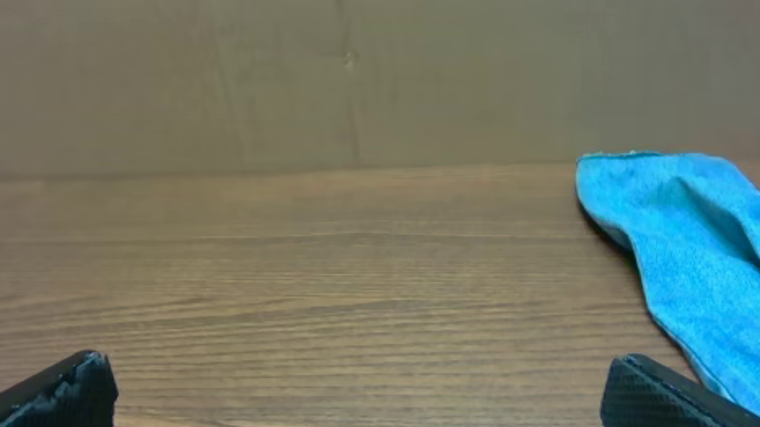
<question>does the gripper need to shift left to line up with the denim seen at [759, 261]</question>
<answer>No.</answer>
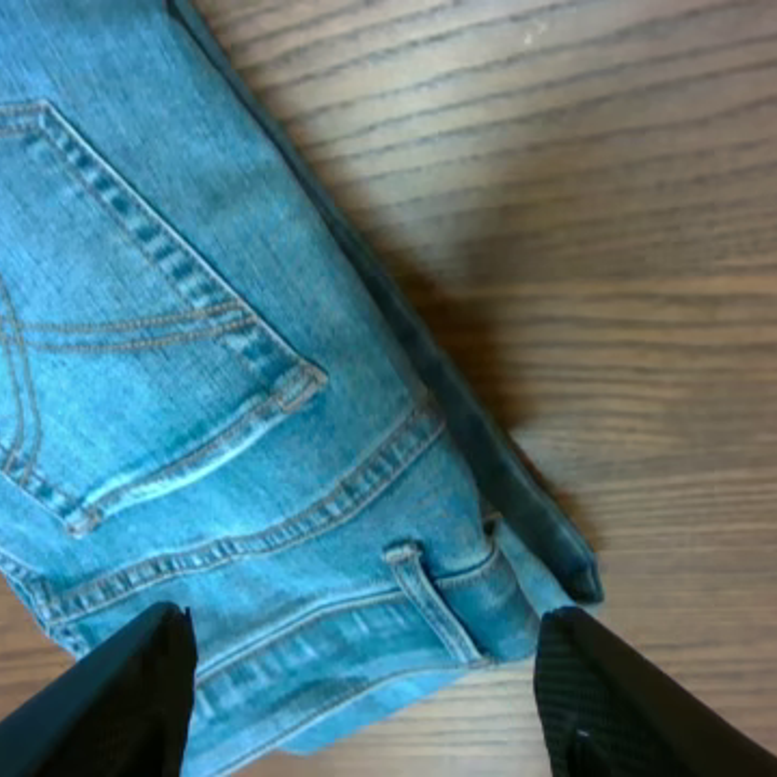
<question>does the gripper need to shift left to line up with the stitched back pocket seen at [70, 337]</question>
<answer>Yes.</answer>
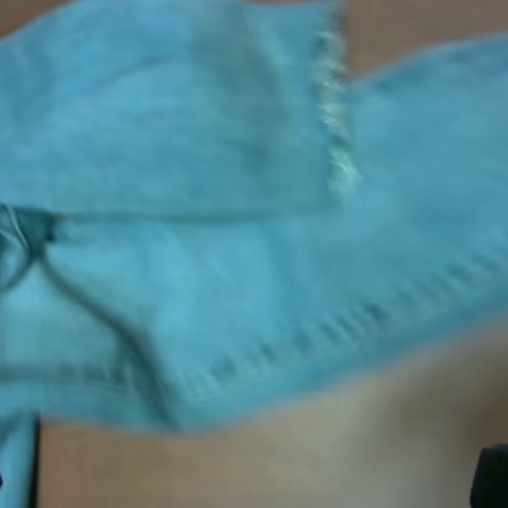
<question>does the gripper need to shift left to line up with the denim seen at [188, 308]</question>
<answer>Yes.</answer>
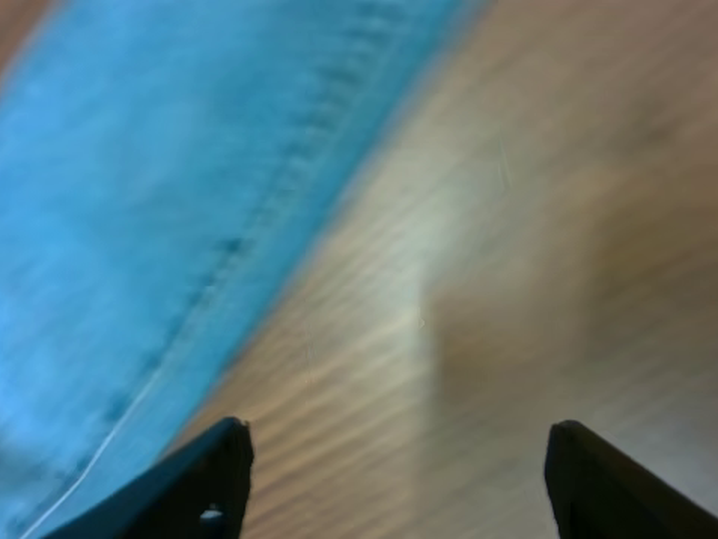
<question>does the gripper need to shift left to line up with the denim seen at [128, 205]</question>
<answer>Yes.</answer>
